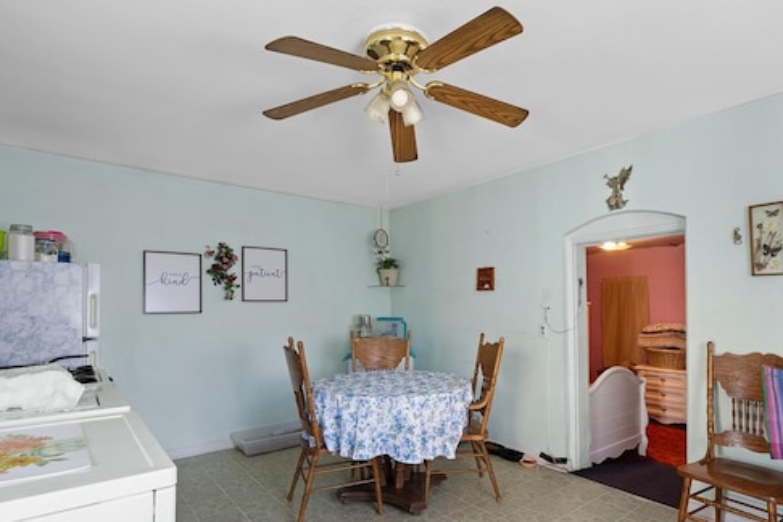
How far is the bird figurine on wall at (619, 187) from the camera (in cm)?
309.6
